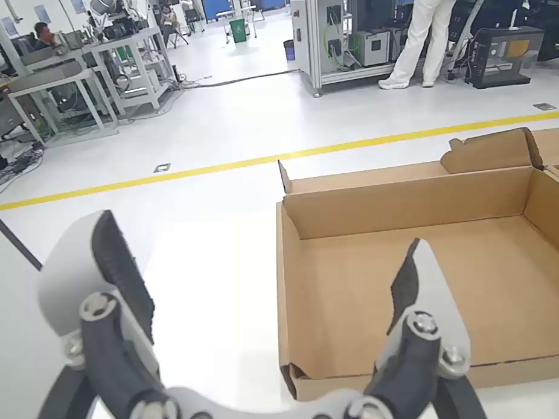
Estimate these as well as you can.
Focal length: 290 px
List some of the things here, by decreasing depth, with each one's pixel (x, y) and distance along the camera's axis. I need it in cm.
- black office chair: [192, 17], 584.2 cm
- green bin: [237, 25], 542.6 cm
- white metal workbench: [145, 49], 363.5 cm
- white metal workbench: [60, 138], 343.4 cm

